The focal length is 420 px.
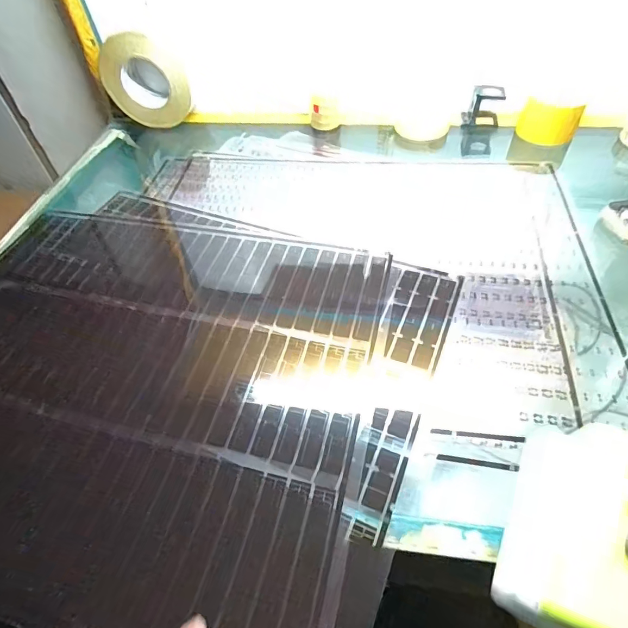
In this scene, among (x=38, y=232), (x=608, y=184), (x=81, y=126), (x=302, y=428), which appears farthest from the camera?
(x=81, y=126)

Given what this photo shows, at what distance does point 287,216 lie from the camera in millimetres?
536

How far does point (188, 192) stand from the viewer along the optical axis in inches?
22.99

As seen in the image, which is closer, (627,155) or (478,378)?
(478,378)

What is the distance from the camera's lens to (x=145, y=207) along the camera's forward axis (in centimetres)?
56.4

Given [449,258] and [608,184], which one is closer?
[449,258]

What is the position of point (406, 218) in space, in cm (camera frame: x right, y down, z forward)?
(11.8, -12.2, 53.2)

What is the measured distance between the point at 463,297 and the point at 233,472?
0.907ft

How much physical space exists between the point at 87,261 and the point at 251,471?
35.4 cm

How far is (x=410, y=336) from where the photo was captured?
0.399m

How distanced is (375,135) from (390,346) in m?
0.482

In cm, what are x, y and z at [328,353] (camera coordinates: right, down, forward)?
(1.4, 3.7, 39.1)

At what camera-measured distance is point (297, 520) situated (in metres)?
0.305

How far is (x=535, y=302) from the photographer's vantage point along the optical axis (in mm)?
417

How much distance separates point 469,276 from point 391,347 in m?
0.130

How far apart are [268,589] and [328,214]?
41.0 cm

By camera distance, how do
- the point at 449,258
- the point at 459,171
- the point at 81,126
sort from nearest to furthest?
1. the point at 449,258
2. the point at 459,171
3. the point at 81,126

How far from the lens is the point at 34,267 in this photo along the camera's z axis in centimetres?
50.0

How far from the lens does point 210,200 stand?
0.565 m

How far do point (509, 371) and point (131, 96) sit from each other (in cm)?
69.3

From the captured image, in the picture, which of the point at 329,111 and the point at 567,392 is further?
the point at 329,111

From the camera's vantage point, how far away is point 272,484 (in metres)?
0.321

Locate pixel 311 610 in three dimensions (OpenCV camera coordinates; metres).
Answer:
(-0.002, 0.193, 0.271)
